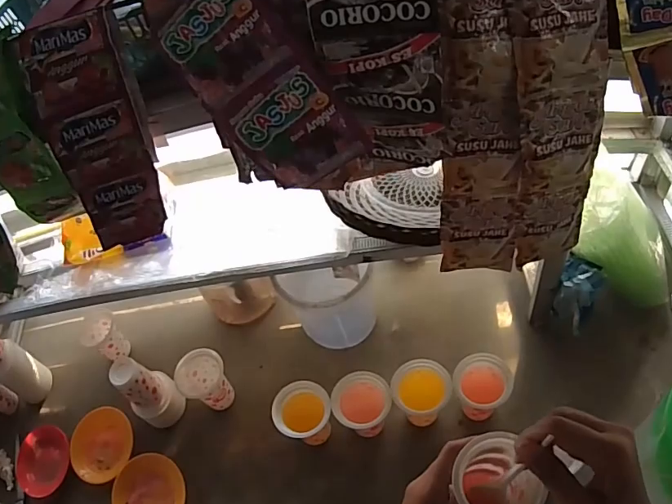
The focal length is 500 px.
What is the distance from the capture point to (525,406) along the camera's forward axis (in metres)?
0.61

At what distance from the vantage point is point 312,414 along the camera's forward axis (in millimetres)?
578

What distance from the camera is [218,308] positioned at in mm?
758

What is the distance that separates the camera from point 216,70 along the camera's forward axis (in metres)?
0.30

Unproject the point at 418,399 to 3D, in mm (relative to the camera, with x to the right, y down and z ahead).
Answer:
(98, 174, 572)

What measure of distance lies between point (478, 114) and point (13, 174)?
393 millimetres

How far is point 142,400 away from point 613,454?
578mm

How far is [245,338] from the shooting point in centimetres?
75.0

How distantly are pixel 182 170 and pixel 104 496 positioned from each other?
0.50m

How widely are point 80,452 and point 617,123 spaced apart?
1001 mm

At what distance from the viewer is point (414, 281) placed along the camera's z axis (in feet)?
2.53

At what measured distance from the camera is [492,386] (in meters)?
0.57

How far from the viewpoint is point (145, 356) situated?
0.78 meters

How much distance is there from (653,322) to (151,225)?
0.70m

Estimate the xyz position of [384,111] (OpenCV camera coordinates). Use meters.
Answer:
(0.031, -0.096, 0.330)

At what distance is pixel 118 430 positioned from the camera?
67.0 cm

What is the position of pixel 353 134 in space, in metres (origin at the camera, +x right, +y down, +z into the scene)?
(0.010, -0.076, 0.319)

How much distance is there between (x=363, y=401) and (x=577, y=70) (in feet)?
1.41
